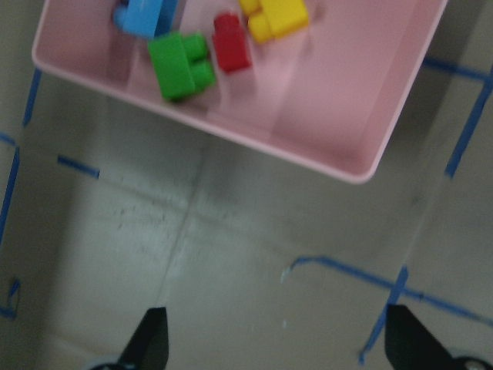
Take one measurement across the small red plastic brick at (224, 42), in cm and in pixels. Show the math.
Real size ≈ 3.2 cm
Opposite edges: (214, 45), (245, 38)
Size in the image = √((245 − 214)² + (45 − 38)²) = 32 px
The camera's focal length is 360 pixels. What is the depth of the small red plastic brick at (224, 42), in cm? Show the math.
Depth = focal length × real size ÷ size in the image = 360 × 3.2 ÷ 32 = 36.0 cm
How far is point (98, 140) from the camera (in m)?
0.437
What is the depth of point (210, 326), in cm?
43.8
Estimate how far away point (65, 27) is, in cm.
34.4
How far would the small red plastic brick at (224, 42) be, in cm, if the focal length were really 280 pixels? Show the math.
Depth = focal length × real size ÷ size in the image = 280 × 3.2 ÷ 32 = 28.0 cm
